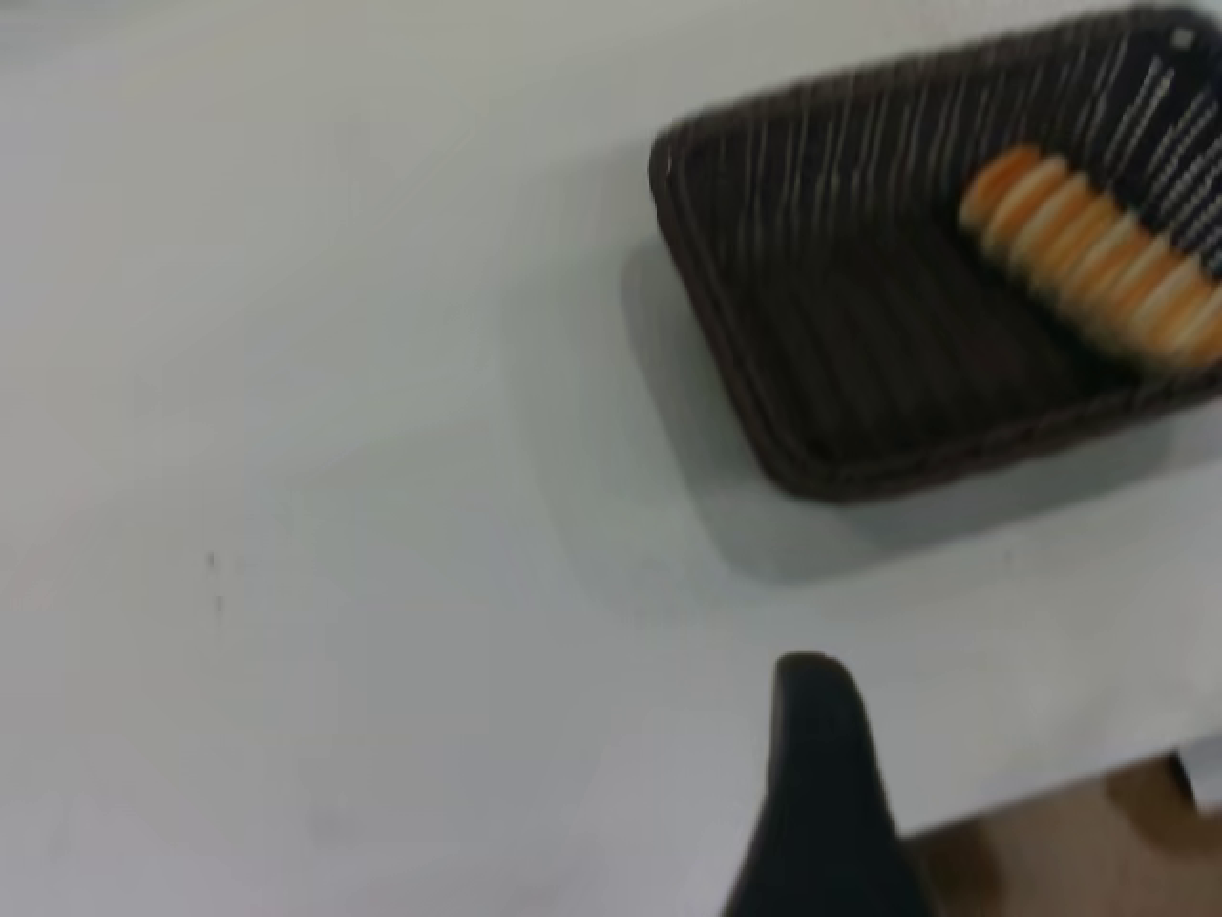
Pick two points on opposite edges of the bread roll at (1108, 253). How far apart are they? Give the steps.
Actual span ≈ 6.0 cm
Edge pixels: (1062, 318), (1137, 215)
Span in pixels = √((1137 - 1062)² + (318 - 215)²) = 127 px
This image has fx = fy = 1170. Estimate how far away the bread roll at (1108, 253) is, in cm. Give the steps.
Distance = focal length · actual span / span in pixels = 1170 · 6.0 / 127 = 55.3 cm
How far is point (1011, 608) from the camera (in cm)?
54.6
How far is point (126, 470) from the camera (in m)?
0.561
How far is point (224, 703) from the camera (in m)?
0.516
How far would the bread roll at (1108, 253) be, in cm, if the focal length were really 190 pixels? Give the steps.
Distance = focal length · actual span / span in pixels = 190 · 6.0 / 127 = 9.0 cm
